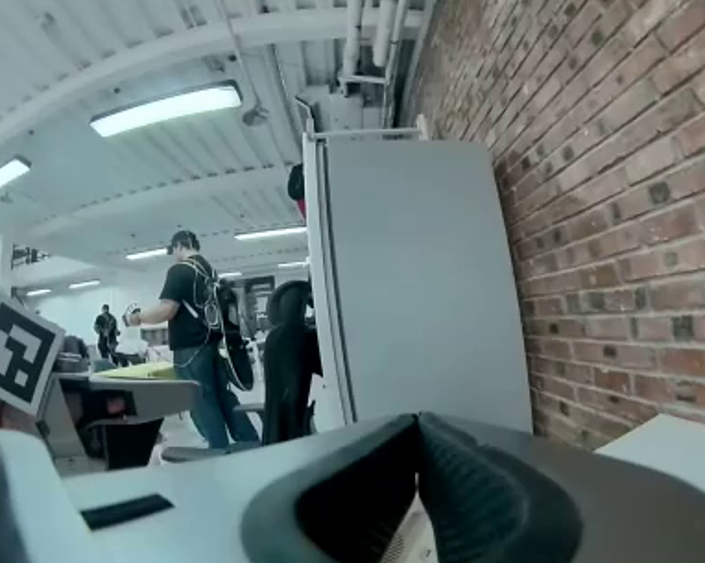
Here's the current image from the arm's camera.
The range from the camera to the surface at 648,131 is twenty-six centimetres.
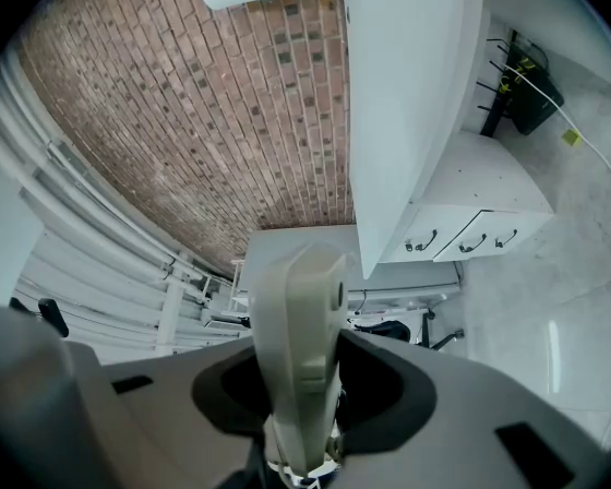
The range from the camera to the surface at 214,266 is two hundred eighteen centimetres.
